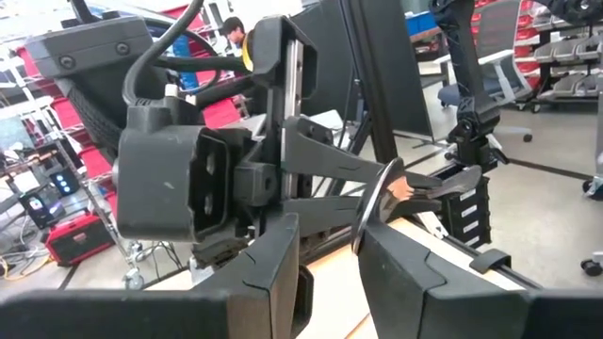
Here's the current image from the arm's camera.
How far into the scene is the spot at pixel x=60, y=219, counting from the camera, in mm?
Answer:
Roughly 3117 millimeters from the viewpoint.
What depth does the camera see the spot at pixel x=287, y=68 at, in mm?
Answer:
Estimated at 173 millimeters.
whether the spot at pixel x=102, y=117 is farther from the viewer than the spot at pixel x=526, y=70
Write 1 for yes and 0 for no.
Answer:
0
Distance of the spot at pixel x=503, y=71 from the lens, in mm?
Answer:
2136 millimeters from the camera.
